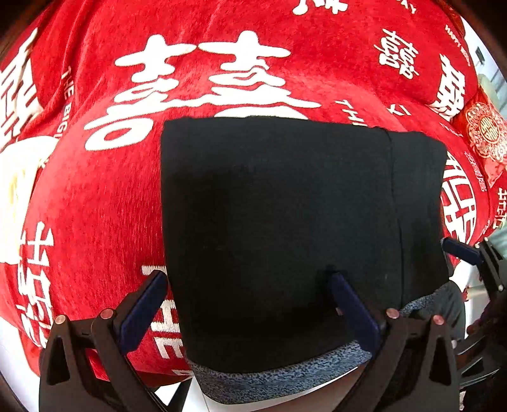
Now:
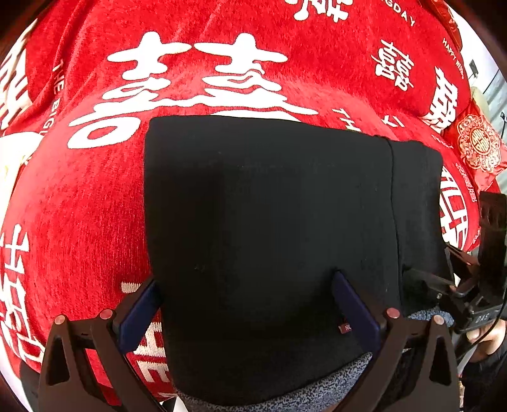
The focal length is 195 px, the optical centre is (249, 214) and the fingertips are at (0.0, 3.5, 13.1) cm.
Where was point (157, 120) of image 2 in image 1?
[170, 121]
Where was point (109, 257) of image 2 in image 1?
[131, 244]
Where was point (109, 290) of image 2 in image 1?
[131, 272]
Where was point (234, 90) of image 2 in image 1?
[239, 87]
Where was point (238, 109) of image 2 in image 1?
[244, 106]
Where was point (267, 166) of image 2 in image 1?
[272, 163]
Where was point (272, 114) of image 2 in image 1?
[275, 110]
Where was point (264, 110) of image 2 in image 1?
[268, 105]
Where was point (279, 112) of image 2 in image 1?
[282, 107]
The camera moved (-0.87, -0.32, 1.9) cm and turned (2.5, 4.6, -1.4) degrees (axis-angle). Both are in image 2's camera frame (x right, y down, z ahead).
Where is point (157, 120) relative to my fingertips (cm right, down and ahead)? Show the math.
Same point in image 1: (170, 121)
Lens distortion: too large to triangulate
Estimated depth ≈ 11.9 cm
Right of the camera ≈ -6.7 cm
Down from the camera ≈ -6.9 cm
Offset = (right, down, depth) − fingertips = (-6.7, -6.9, 11.9) − (0.0, 3.5, 13.1) = (-6.7, -10.4, -1.2) cm
Between the fingers? no
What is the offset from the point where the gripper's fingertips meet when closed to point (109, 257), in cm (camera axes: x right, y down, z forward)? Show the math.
Same point in image 1: (131, 244)
Lens distortion: too large to triangulate
Estimated depth ≈ 11.9 cm
Right of the camera ≈ -10.7 cm
Down from the camera ≈ 3.3 cm
Offset = (right, down, depth) − fingertips = (-10.7, 3.3, 11.9) − (0.0, 3.5, 13.1) = (-10.7, -0.2, -1.2) cm
Between the fingers? no
